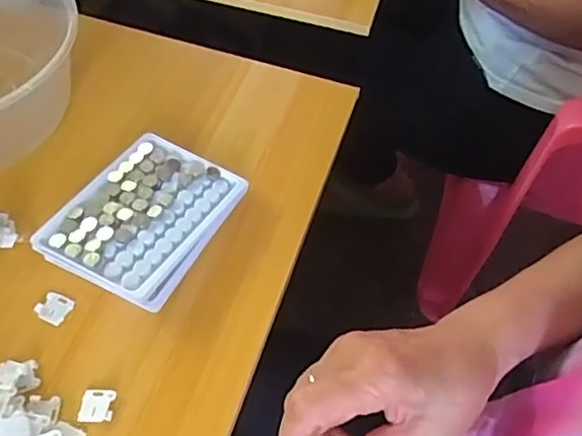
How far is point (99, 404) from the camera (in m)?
0.381
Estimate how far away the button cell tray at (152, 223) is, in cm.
45.1
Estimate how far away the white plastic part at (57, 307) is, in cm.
41.8
